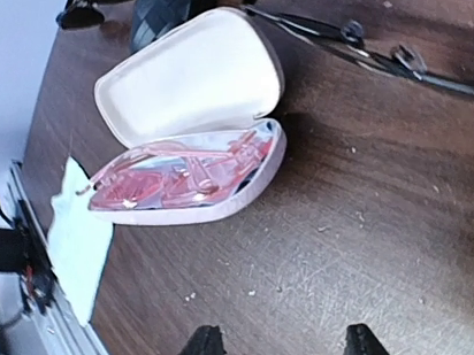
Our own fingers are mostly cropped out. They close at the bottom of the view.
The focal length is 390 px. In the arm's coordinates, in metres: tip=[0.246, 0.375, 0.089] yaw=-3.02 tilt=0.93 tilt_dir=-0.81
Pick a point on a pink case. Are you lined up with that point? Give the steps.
Pink case: at (186, 102)
Going straight down, the gripper lands at: (395, 301)
Error right in the image ≈ -0.112 m
Error up in the image ≈ 0.109 m
Image right, in the arm's axes = (cos(yaw), sin(yaw)) = (cos(-3.02), sin(-3.02)) = (-0.993, -0.121)
Image up, in the arm's axes = (-sin(yaw), cos(yaw)) = (0.121, -0.993)
Move = error right * image right + error up * image up = -0.112 * (-0.993, -0.121) + 0.109 * (0.121, -0.993) = (0.124, -0.095) m
Goal = tip + move = (0.246, 0.375) + (0.124, -0.095) = (0.370, 0.280) m
Length of the move = sqrt(0.124^2 + (-0.095)^2) = 0.156 m
Lined up (within 0.02 m)? 0.156 >= 0.02, so no
